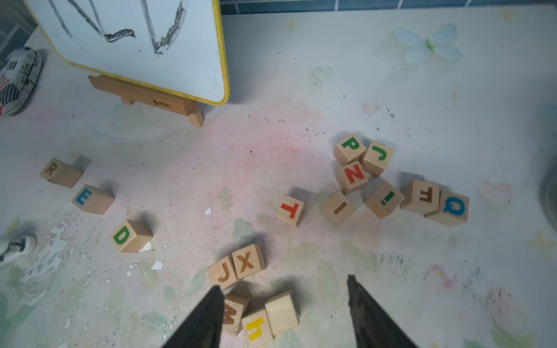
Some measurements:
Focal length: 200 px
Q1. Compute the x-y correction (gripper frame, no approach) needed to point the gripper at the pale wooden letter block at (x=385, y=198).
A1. 4.9 inches to the right, 1.5 inches down

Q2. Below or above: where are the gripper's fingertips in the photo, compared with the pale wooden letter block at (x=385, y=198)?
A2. below

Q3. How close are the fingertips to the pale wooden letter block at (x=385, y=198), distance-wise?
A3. approx. 7.5 inches

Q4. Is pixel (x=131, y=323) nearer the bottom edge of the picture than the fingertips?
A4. yes

